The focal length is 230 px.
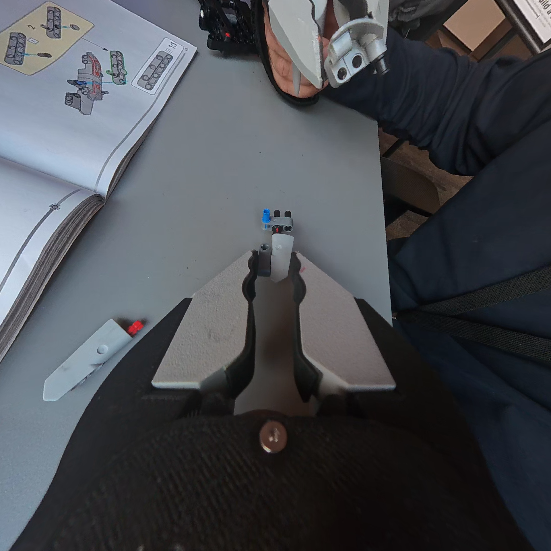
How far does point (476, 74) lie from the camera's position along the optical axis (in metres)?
0.297

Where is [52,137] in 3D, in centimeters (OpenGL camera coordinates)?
(-13.3, 8.2, -13.8)

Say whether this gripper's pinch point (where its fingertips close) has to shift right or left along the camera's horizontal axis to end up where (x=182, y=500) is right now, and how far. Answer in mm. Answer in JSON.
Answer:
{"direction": "left", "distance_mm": 16}

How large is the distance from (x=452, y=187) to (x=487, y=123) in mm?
2332

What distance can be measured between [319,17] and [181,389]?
265mm

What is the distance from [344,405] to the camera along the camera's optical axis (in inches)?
2.46

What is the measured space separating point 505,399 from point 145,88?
37.4 cm

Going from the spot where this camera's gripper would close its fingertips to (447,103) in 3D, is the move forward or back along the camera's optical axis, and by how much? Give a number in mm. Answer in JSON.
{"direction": "forward", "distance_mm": 166}

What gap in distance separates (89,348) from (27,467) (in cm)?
4.9

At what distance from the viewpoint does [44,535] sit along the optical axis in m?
0.040

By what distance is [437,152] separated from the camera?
354 millimetres

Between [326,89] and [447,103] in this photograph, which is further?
[447,103]

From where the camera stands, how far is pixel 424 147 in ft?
1.240

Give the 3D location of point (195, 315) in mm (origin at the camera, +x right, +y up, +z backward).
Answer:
(-30, -15, -86)

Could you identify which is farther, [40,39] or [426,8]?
[426,8]

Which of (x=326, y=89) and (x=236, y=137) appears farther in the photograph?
(x=326, y=89)

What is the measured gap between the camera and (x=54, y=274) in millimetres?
122

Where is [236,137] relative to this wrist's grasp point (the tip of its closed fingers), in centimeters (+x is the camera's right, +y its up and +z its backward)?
(-3.5, 11.0, -5.7)

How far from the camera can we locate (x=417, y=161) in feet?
6.646

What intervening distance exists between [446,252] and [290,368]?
220 millimetres

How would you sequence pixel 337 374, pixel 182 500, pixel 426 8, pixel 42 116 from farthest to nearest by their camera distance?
pixel 426 8 → pixel 42 116 → pixel 337 374 → pixel 182 500

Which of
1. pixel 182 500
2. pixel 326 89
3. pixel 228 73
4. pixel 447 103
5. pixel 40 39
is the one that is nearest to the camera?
pixel 182 500

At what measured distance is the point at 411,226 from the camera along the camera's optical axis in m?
1.570

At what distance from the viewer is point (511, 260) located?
0.661 ft

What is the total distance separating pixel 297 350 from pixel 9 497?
129mm

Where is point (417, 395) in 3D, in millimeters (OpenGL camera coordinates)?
(38, -32, -61)

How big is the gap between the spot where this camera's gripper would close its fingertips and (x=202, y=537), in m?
0.129
